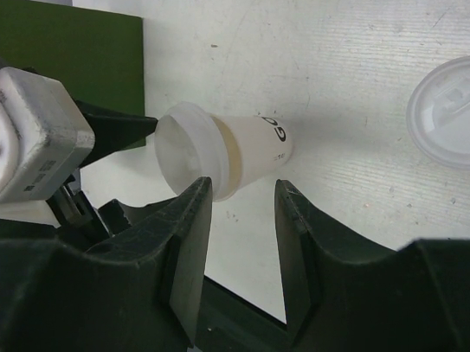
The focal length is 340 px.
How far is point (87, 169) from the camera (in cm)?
73.0
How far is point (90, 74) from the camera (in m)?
0.483
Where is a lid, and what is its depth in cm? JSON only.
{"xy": [466, 114], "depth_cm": 27.4}
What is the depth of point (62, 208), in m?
0.171
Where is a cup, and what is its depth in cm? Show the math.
Location: (229, 149)
Opposite edges: (213, 197), (228, 116)
Size in pixels = √((228 − 213)² + (197 − 116)²) = 82 px
Physical size ≈ 7.7 cm
Distance from the camera = focal length × physical size / size in pixels = 340 × 7.7 / 82 = 31.9 cm
